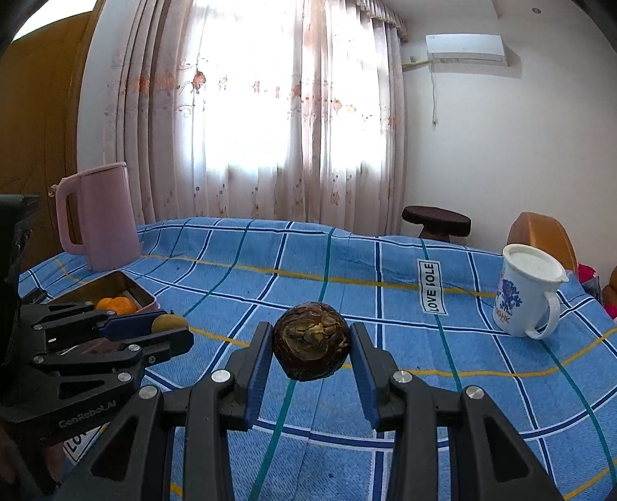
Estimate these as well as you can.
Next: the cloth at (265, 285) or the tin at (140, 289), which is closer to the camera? tin
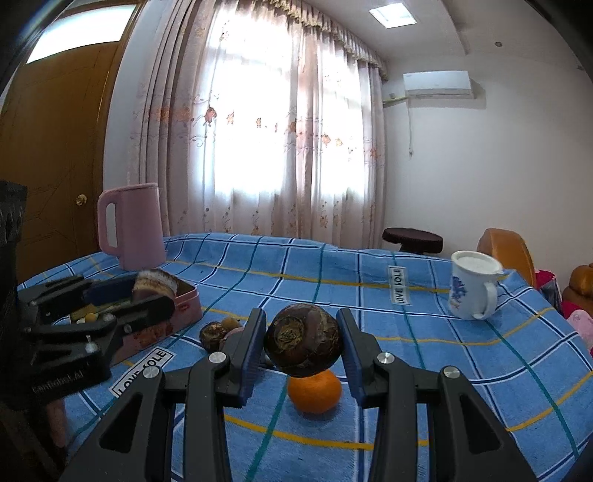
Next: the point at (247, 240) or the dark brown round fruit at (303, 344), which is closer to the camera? dark brown round fruit at (303, 344)
